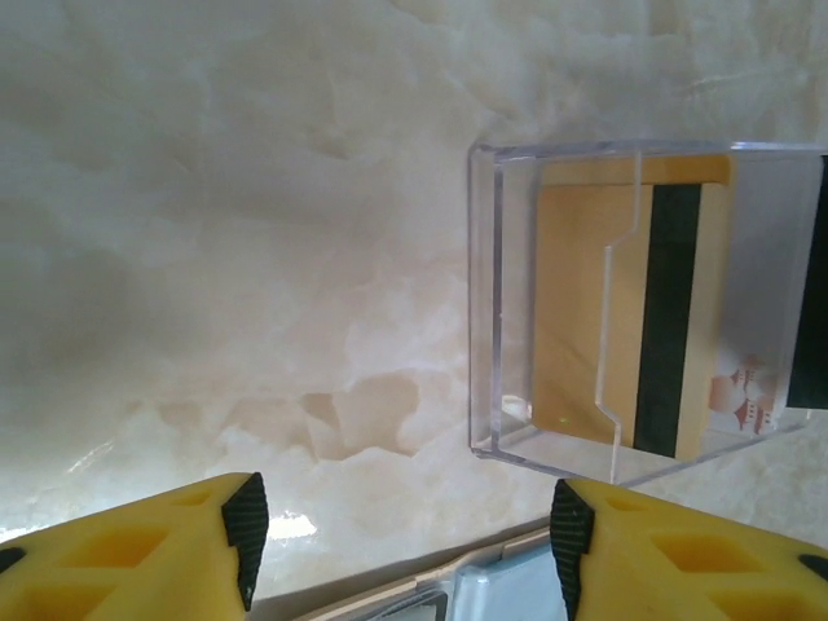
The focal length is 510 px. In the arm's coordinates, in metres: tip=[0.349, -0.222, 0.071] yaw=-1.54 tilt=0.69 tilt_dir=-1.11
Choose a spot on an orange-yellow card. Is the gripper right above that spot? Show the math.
Orange-yellow card: pixel (576, 311)
Spot straight below the gripper: (285, 409)
Offset right in the image: about 0.094 m
Offset up in the image: about 0.021 m
Image right, in the arm's axes = (cos(yaw), sin(yaw)) = (cos(-1.54), sin(-1.54)) = (0.031, -1.000)
Image up, in the arm's axes = (-sin(yaw), cos(yaw)) = (1.000, 0.031)
Move = offset right * image right + offset up * image up = 0.094 * (0.031, -1.000) + 0.021 * (1.000, 0.031) = (0.024, -0.093) m
Goal = tip + move = (0.349, -0.222) + (0.024, -0.093) = (0.373, -0.315) m
Length of the move = sqrt(0.024^2 + (-0.093)^2) = 0.096 m
Lined up (within 0.02 m)? 0.096 >= 0.02, so no
